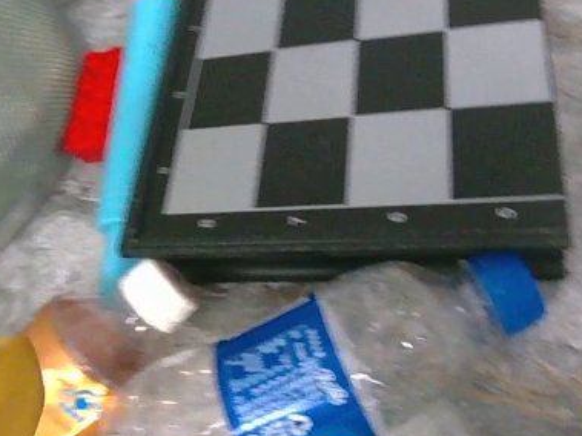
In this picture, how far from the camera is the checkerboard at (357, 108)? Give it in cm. 25.3 cm
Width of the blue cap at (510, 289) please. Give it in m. 0.017 m
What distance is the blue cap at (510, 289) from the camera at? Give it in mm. 204 mm
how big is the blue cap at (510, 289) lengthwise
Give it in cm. 2.8 cm
